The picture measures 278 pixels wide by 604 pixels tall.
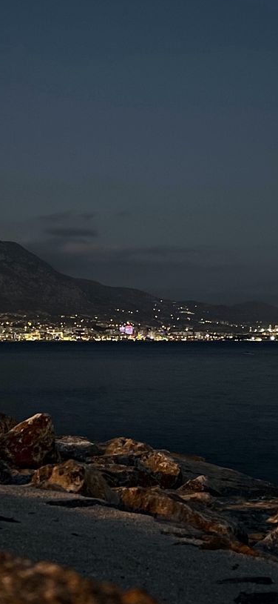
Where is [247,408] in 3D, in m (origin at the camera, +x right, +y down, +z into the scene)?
(9.04, 8.96, 52.73)

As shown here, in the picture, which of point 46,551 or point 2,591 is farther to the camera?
point 46,551

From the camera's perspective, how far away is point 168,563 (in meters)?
7.55

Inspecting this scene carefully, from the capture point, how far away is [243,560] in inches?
328

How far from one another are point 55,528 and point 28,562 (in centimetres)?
383

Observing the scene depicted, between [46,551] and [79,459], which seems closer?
[46,551]

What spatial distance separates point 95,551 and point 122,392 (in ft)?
196

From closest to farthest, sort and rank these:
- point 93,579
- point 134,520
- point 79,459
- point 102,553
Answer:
1. point 93,579
2. point 102,553
3. point 134,520
4. point 79,459

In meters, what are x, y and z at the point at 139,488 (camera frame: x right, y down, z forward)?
(0.01, 3.81, 12.79)

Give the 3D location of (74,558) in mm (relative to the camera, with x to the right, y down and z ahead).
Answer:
(-763, 3026, 7307)

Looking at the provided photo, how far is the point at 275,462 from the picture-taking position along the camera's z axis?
3032cm

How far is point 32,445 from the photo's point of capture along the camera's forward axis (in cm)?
1703

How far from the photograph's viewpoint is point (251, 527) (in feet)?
47.5

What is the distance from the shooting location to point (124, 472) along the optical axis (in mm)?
15794

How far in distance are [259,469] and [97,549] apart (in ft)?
73.1

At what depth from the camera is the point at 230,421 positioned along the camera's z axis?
148 ft

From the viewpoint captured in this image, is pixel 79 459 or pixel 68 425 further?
pixel 68 425

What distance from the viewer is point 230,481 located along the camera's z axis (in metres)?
22.1

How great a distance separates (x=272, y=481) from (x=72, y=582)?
23242 millimetres

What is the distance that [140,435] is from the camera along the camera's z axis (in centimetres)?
3945

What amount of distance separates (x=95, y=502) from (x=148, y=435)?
28.2 m

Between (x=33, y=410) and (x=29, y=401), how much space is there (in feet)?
22.4

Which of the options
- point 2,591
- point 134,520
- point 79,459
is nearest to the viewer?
point 2,591
